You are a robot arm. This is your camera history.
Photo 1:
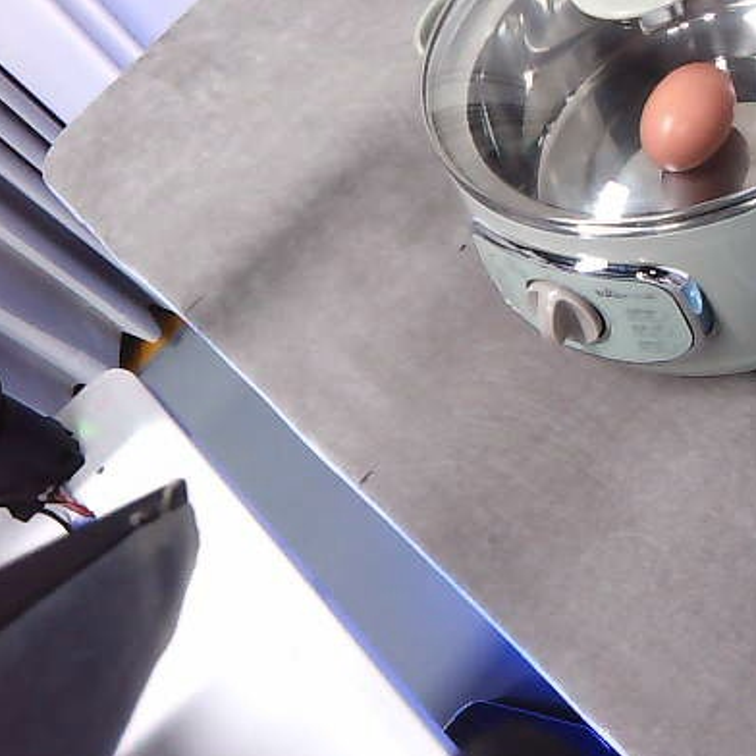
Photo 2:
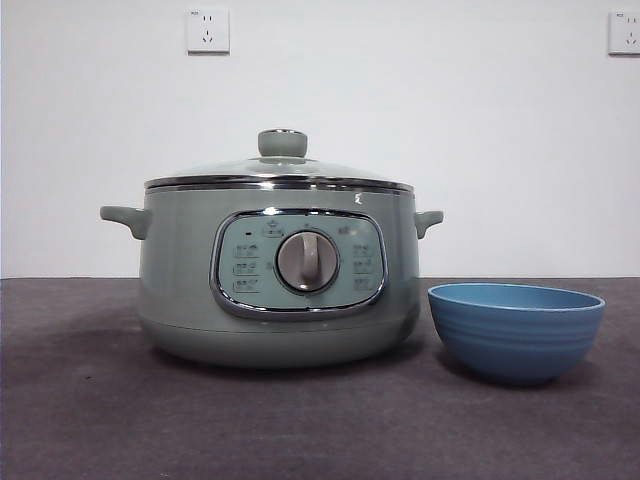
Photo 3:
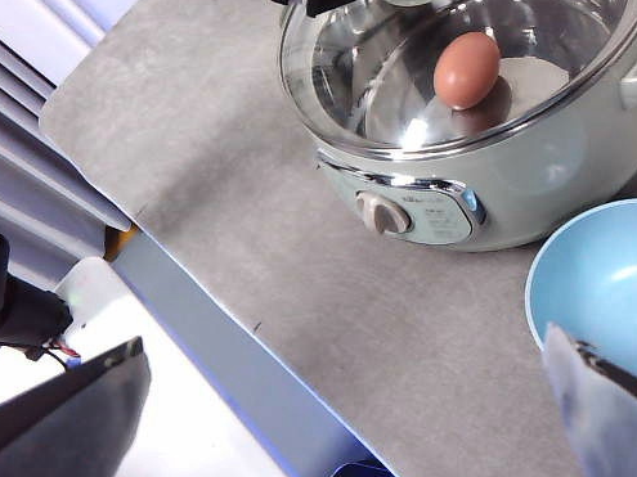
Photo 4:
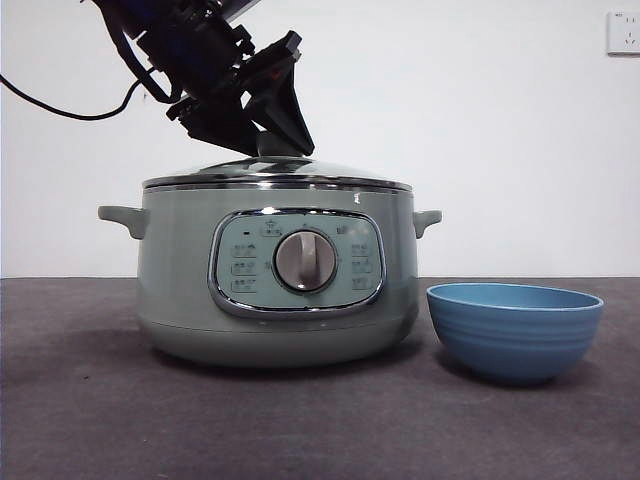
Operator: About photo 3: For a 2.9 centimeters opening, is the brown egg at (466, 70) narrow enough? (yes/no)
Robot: No.
